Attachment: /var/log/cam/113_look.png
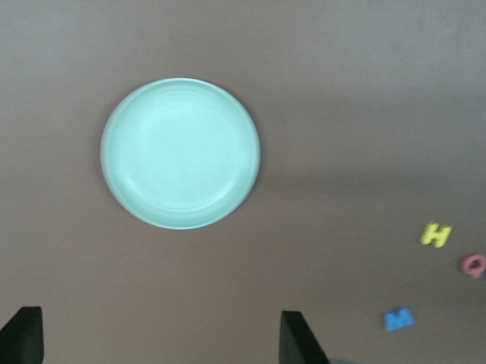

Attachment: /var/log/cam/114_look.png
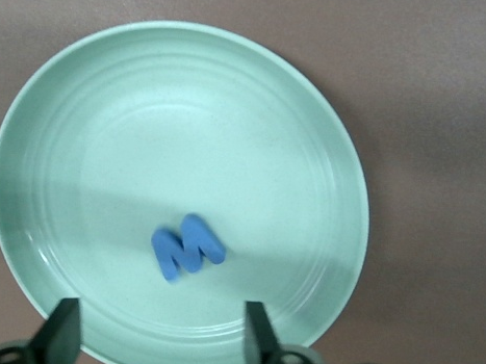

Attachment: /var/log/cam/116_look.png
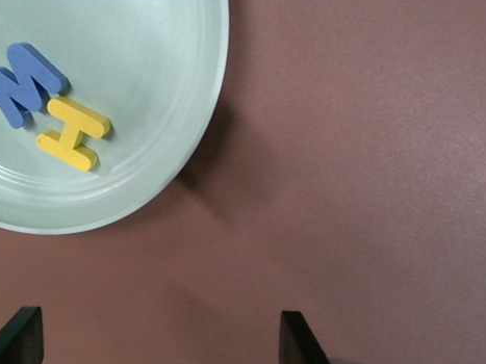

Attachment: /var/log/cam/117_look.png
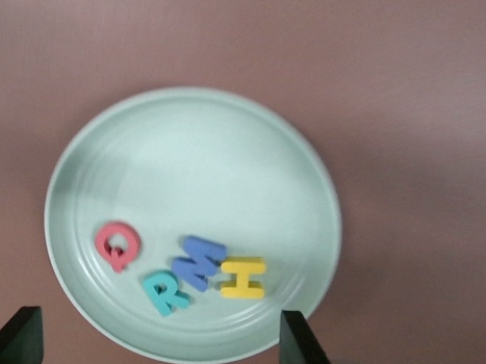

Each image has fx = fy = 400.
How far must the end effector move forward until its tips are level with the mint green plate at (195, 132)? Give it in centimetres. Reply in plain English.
It's 11.8 cm.
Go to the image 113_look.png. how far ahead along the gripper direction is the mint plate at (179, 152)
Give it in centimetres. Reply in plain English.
Approximately 38.2 cm.
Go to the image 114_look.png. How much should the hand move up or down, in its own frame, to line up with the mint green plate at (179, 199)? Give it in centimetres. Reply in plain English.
Estimate: 4.5 cm up.
